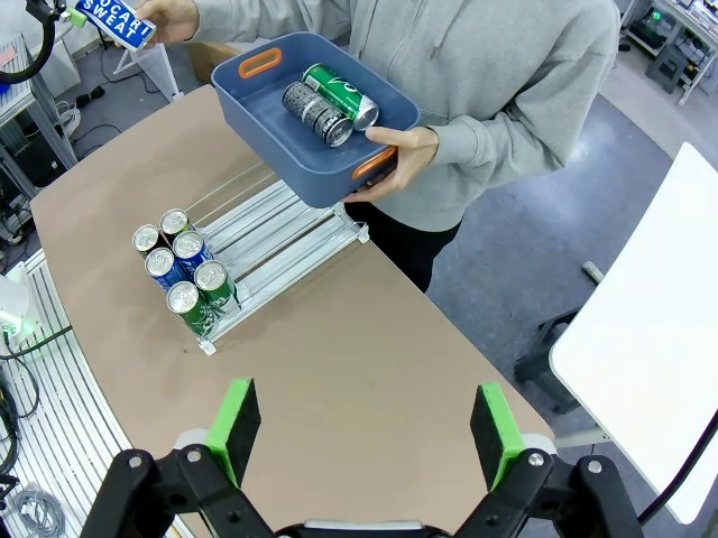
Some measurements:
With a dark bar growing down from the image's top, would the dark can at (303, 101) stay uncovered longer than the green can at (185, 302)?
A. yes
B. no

B. no

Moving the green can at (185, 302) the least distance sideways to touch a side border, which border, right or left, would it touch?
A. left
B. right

A. left

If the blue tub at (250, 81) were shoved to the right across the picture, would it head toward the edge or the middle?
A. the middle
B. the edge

A. the middle

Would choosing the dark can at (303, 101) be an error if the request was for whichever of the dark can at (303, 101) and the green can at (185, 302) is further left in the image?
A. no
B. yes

B. yes

